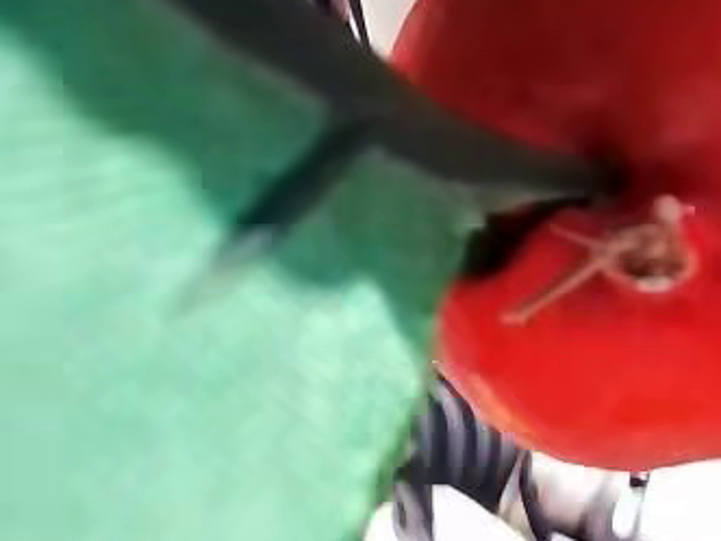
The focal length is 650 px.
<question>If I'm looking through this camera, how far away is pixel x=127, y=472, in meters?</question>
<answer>Looks like 0.056m.</answer>
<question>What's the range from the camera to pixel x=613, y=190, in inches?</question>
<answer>Close to 2.3in.</answer>
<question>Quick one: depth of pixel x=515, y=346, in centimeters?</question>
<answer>6.8cm or so.</answer>
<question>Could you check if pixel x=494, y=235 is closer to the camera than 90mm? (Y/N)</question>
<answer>Y</answer>
